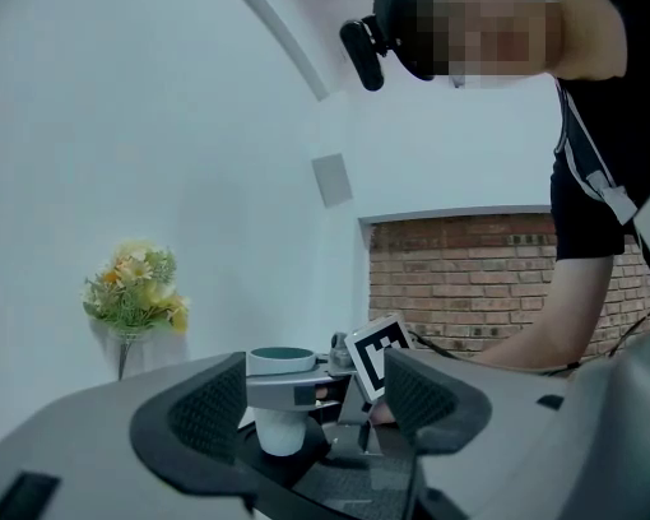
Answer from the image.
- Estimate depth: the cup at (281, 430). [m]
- approx. 0.171 metres
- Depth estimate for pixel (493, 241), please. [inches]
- approx. 28.8 inches
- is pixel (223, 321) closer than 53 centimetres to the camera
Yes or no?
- yes
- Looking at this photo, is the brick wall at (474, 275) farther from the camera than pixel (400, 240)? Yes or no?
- no
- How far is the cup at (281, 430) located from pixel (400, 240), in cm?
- approx. 92.8 centimetres
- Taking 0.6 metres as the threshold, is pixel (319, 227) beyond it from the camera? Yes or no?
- yes
